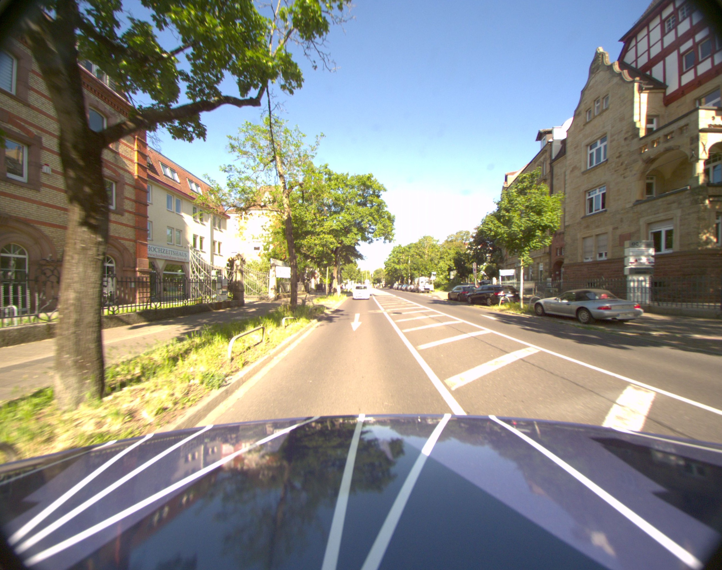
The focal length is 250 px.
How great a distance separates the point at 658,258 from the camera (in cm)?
1491

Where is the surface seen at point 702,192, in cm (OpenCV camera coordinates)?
(1734, -483, 1291)

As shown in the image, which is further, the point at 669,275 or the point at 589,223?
the point at 589,223

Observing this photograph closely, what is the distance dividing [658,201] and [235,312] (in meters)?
24.1

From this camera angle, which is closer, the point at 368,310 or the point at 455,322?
the point at 455,322

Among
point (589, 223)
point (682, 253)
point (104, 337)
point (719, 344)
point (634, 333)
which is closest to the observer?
point (104, 337)

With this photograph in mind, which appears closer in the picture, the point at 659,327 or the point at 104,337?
the point at 104,337

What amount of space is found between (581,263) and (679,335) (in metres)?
13.5

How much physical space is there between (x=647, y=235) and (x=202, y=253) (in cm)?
3699

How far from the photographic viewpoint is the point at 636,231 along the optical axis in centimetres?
1590

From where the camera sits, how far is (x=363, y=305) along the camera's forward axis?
20525 mm

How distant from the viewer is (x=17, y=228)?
9482mm

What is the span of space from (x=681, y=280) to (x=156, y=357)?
22.7m

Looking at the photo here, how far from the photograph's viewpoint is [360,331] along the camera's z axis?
8943 mm

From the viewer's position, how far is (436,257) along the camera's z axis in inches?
2563

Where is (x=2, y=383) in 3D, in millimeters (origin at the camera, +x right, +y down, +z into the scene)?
(-5128, 1359, 3610)

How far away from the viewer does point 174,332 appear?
7.32 m

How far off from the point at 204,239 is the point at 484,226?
28324mm

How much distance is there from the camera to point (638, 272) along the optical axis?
1304 cm

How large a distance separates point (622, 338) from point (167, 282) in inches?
615

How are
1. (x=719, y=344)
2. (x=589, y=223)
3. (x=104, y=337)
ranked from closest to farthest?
(x=104, y=337) → (x=719, y=344) → (x=589, y=223)

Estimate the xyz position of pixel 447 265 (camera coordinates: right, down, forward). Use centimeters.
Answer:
(1835, -470, 5473)

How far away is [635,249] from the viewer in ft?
42.8
